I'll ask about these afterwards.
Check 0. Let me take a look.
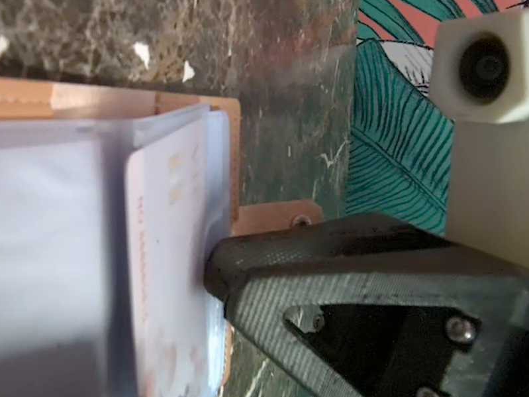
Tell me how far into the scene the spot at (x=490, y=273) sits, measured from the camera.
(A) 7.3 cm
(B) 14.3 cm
(B)
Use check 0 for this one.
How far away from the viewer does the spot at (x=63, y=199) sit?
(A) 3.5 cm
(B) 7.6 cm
(B)
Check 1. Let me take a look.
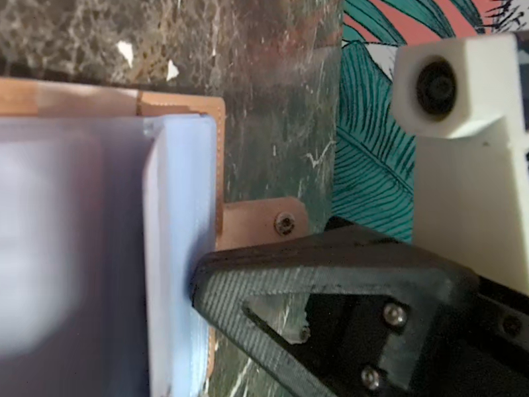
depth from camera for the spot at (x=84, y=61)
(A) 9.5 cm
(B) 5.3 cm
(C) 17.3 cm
(A)
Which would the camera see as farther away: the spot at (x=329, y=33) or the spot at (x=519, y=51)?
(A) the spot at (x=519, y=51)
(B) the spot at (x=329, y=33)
(B)
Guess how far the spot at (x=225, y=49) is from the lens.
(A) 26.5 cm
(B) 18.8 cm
(B)
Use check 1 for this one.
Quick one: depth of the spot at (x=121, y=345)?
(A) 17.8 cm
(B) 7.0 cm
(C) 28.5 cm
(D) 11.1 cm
(D)
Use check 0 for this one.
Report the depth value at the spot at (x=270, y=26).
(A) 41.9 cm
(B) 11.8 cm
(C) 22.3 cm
(C)
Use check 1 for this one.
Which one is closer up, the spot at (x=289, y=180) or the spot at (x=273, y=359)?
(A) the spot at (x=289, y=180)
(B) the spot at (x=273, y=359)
(B)
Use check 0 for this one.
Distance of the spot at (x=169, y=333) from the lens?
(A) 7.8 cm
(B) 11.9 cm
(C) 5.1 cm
(B)
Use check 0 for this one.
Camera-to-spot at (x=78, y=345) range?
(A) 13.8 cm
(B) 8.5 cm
(B)
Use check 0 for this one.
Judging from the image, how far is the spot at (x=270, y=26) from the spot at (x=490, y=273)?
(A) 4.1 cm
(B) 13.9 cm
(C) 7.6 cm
(B)
